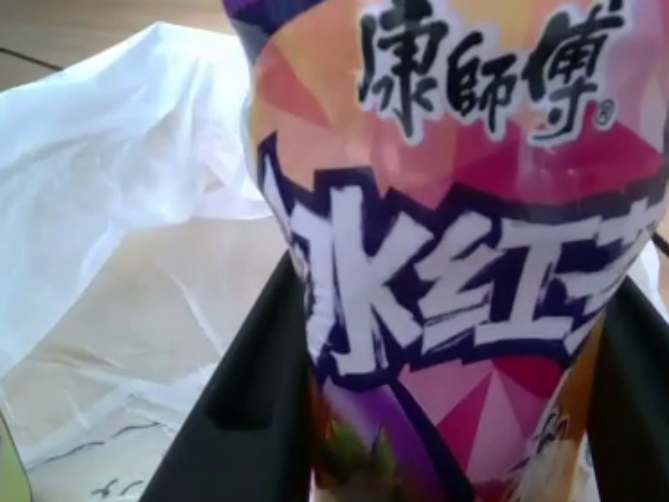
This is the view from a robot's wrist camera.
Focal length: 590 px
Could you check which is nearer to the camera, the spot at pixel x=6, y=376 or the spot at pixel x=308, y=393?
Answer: spot at pixel x=308, y=393
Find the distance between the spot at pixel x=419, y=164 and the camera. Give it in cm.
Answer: 5.3
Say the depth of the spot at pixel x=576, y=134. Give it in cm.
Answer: 5.1
